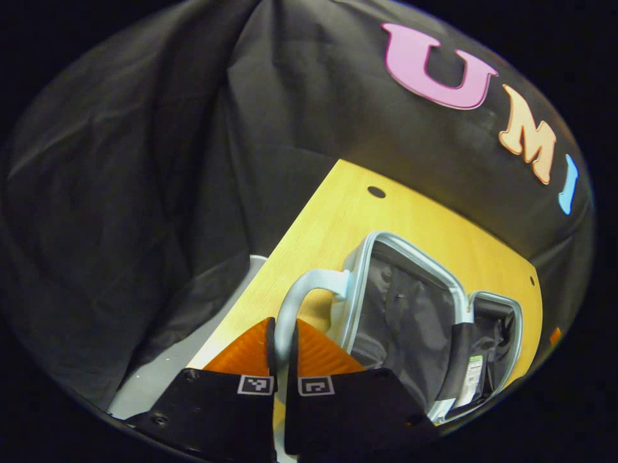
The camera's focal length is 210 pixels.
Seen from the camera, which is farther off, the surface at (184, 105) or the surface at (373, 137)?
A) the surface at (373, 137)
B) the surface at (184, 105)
A
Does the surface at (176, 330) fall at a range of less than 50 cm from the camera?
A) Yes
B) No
B
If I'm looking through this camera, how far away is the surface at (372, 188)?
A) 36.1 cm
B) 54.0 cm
B
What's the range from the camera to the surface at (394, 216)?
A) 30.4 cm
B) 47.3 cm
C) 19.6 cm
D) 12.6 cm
B
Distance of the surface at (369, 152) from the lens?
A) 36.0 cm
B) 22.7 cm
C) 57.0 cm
C
